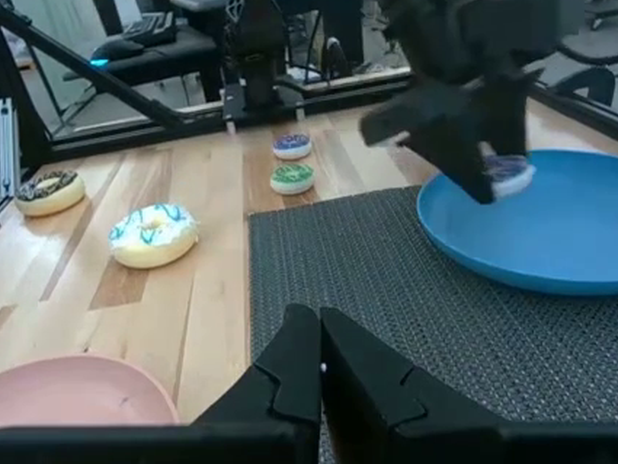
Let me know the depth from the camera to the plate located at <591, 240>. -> 14.8 inches.
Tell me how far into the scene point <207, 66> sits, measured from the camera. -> 47.2 inches.
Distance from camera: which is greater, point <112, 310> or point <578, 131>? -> Point <578, 131>.
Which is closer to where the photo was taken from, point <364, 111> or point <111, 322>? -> Point <111, 322>.
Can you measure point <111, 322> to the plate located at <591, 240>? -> 14.8 inches.
